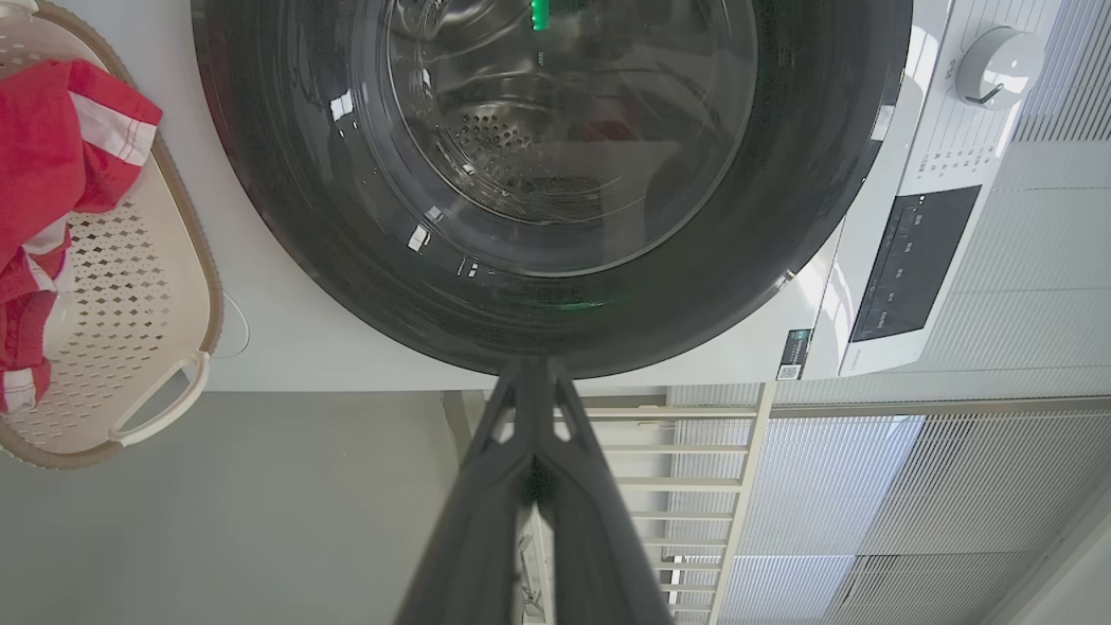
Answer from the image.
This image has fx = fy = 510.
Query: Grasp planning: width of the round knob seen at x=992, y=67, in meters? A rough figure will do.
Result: About 0.05 meters
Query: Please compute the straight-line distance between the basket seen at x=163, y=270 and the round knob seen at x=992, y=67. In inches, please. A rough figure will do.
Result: About 28 inches
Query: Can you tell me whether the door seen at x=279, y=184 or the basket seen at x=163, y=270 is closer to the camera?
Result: The door
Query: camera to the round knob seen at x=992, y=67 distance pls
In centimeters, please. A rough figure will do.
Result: About 36 centimeters
